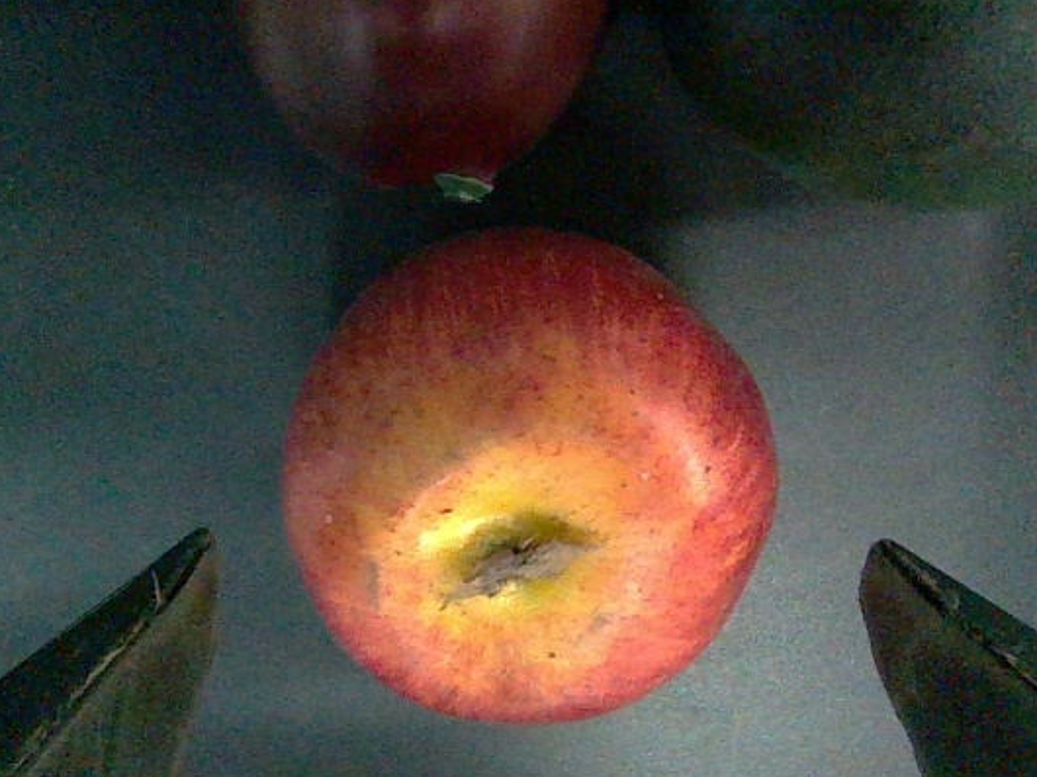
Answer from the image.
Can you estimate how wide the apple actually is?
7.3 cm
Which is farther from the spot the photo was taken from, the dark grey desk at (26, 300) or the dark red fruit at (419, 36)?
the dark grey desk
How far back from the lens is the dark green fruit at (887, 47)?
9.4 cm
